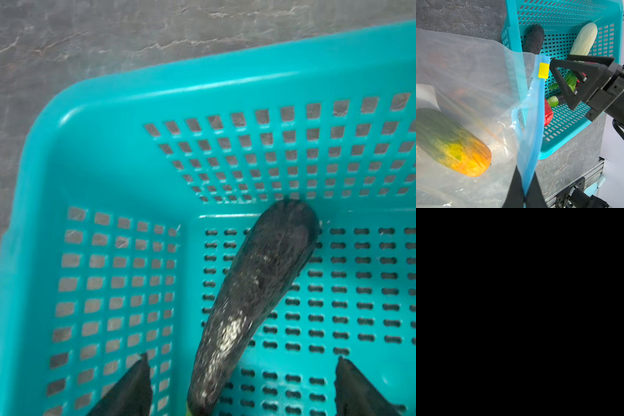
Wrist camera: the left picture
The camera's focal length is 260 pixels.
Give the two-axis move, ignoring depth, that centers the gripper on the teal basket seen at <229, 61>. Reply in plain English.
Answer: 0.1 inches to the left and 3.7 inches up, then it's aligned.
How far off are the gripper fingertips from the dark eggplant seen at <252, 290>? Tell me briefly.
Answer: Approximately 2.4 inches.
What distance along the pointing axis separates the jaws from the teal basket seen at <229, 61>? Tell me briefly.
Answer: Estimated 2.1 inches.
